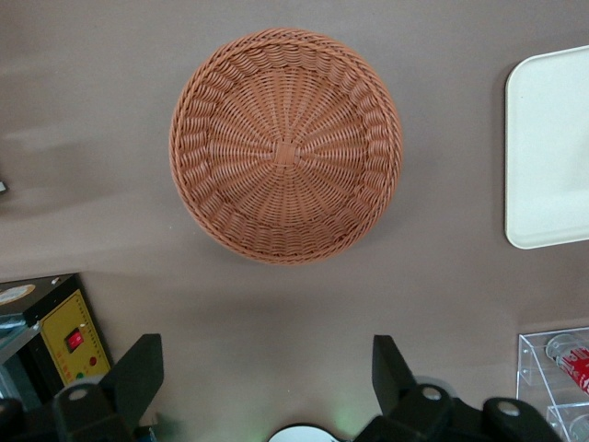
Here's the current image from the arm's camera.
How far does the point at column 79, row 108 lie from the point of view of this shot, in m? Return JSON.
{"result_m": 0.489}
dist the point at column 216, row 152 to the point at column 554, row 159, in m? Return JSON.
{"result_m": 0.468}
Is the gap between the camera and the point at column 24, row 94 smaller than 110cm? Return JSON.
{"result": true}
